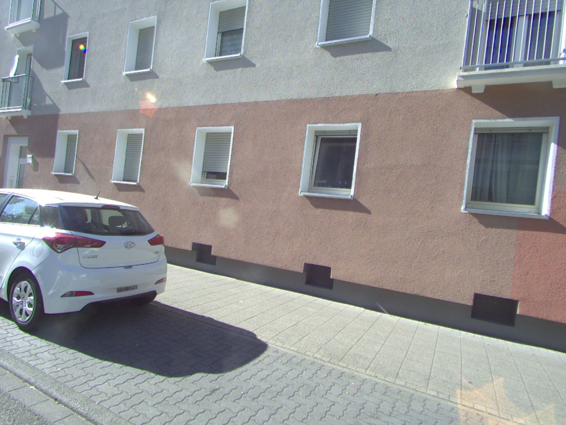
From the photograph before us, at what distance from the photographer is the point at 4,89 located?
40.3ft

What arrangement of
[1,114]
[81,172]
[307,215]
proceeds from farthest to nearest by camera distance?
[1,114] > [81,172] > [307,215]

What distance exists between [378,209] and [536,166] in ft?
8.29

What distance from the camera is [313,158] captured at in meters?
7.28

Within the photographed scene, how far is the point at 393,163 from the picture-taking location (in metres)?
6.14

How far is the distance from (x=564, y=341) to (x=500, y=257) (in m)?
1.39

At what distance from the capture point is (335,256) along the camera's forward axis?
6487mm

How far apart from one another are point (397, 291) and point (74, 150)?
1027 cm

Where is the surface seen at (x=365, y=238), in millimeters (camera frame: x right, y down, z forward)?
(1457, 447, 6253)

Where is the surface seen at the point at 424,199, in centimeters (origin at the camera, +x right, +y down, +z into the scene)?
(234, -21, 591)

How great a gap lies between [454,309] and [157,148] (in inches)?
288

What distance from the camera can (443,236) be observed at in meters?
5.74

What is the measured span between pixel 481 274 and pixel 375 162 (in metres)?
2.42

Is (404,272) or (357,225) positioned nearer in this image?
(404,272)

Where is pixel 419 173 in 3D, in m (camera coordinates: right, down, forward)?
(2.28, -0.63, 5.97)

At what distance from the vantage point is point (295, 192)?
6.93m

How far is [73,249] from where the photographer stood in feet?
11.8

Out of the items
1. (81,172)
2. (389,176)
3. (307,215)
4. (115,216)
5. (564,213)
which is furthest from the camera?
(81,172)

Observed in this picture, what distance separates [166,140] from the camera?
863 cm

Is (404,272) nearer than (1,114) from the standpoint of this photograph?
Yes

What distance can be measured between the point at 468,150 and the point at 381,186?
1415 millimetres

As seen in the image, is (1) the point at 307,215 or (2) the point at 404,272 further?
(1) the point at 307,215

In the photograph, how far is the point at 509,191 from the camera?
590cm
